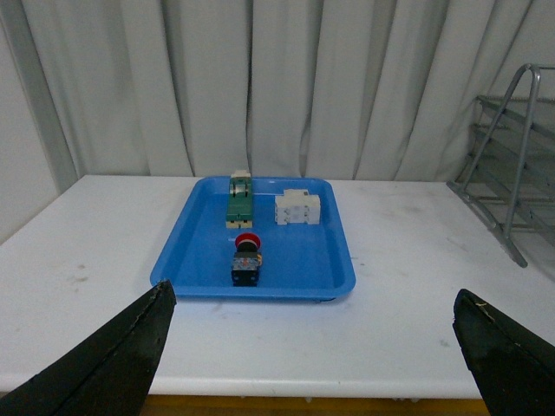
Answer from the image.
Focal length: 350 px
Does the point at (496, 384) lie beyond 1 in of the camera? Yes.
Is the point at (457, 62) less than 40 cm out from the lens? No.
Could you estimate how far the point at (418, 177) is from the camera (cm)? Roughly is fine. It's roughly 74 cm from the lens.
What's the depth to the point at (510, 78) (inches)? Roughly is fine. I'd estimate 24 in.
